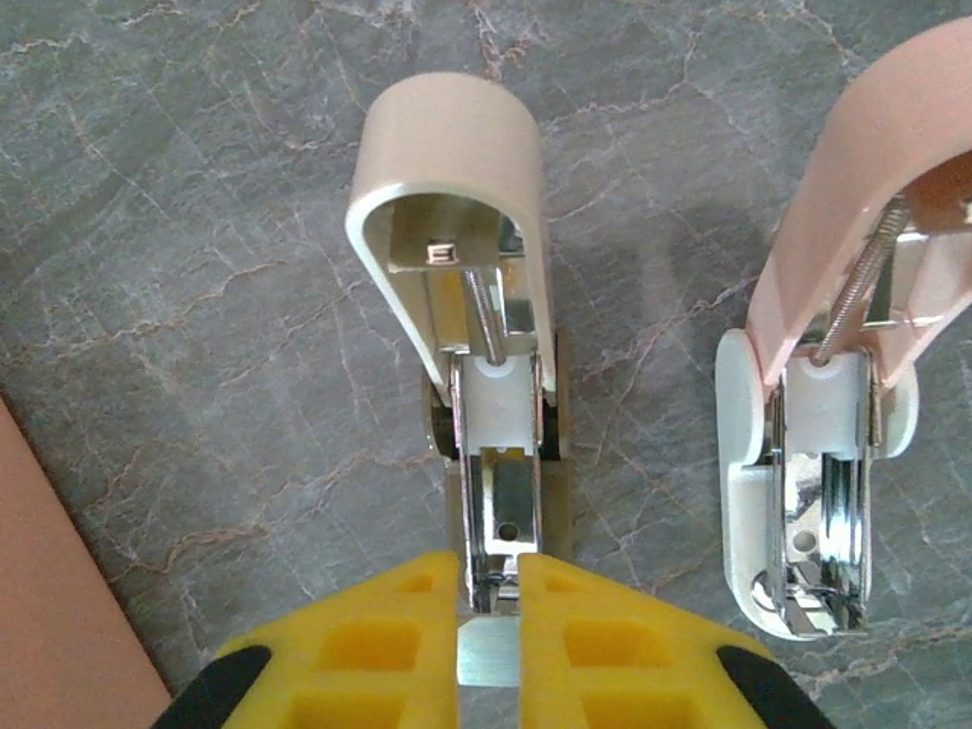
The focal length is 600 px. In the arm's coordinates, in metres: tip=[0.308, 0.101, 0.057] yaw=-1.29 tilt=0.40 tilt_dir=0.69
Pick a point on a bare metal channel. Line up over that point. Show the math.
Bare metal channel: at (503, 508)
Where the gripper would land: (515, 524)
Gap right in the picture ≈ -0.002 m
Gap up in the picture ≈ 0.003 m
Picture right, in the arm's axes = (cos(yaw), sin(yaw)) = (cos(-1.29), sin(-1.29)) = (0.277, -0.961)
Picture up, in the arm's axes = (-sin(yaw), cos(yaw)) = (0.961, 0.277)
Move = gap right × picture right + gap up × picture up = -0.002 × (0.277, -0.961) + 0.003 × (0.961, 0.277) = (0.002, 0.003) m
Target = tip + move = (0.308, 0.101) + (0.002, 0.003) = (0.310, 0.104) m
Distance to move = √(0.002² + 0.003²) = 0.004 m
Lined up already (within 0.02 m)? 0.004 < 0.02, so yes
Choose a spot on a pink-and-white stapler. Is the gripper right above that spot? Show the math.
Pink-and-white stapler: at (820, 442)
Where the gripper would land: (515, 524)
Gap right in the picture ≈ 0.056 m
Gap up in the picture ≈ 0.018 m
Picture right, in the arm's axes = (cos(yaw), sin(yaw)) = (cos(-1.29), sin(-1.29)) = (0.277, -0.961)
Picture up, in the arm's axes = (-sin(yaw), cos(yaw)) = (0.961, 0.277)
Move = gap right × picture right + gap up × picture up = 0.056 × (0.277, -0.961) + 0.018 × (0.961, 0.277) = (0.033, -0.049) m
Target = tip + move = (0.308, 0.101) + (0.033, -0.049) = (0.341, 0.052) m
Distance to move = √(0.033² + (-0.049)²) = 0.059 m
Lined up (within 0.02 m)? 0.059 ≥ 0.02, so no
